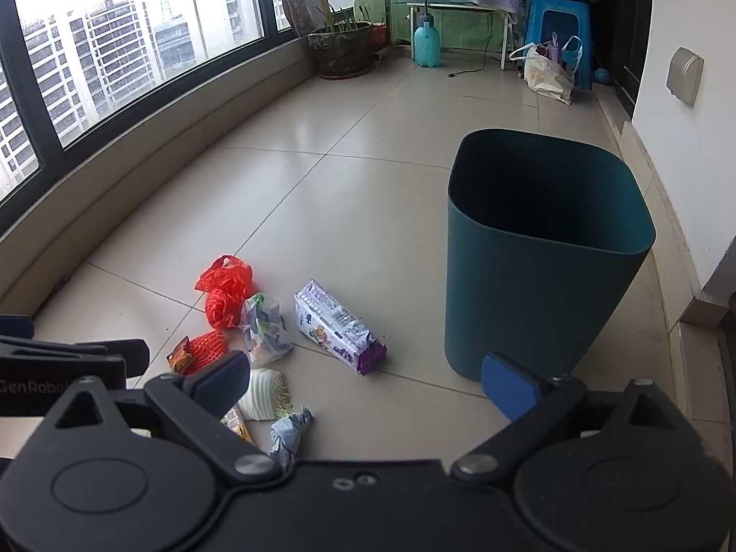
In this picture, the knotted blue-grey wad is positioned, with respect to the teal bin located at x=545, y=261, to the left.
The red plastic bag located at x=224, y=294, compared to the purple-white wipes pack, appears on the left side in the image.
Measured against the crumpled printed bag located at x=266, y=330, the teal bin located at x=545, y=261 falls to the right in the image.
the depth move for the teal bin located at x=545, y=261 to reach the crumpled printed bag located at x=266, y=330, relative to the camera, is farther
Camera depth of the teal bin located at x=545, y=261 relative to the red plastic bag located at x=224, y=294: closer.
